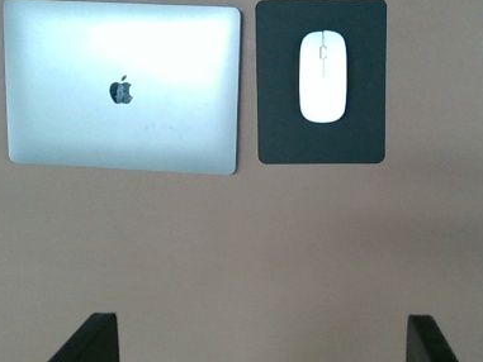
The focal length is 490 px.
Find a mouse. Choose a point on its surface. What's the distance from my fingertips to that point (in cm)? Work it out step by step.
Where the fingertips would meet: at (262, 340), depth ≈ 16.4 cm
Mouse: at (323, 60), depth ≈ 61.4 cm
Forward = object depth − fingertip depth = 61.4 − 16.4 = 45.0 cm
Right of the fingertips ≈ 4.9 cm
Down from the fingertips ≈ -18.1 cm
Total distance = √(forward² + right² + down²) = √(45.0² + 4.9² + (-18.1)²) = 48.8 cm
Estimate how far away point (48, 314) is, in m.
0.68
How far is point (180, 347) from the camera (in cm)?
68.5
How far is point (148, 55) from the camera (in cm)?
62.0
